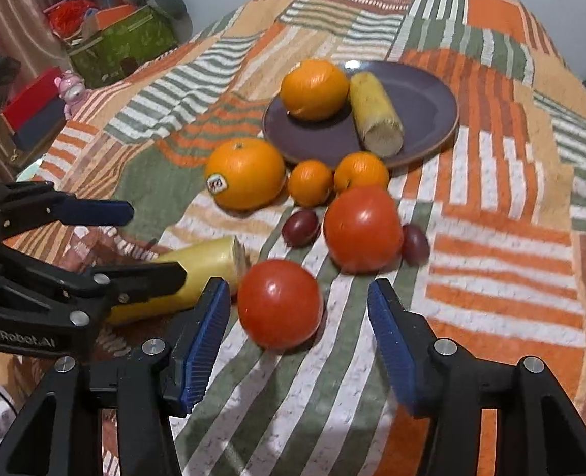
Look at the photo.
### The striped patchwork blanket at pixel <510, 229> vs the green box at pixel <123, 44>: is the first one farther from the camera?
No.

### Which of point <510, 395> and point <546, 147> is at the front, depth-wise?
Point <510, 395>, by the look of it.

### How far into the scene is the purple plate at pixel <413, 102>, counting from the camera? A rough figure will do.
Roughly 27 cm.

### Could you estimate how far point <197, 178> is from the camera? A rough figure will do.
Looks like 28 cm.

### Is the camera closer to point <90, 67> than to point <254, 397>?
No.

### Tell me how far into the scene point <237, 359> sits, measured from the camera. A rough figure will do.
Roughly 16 cm.

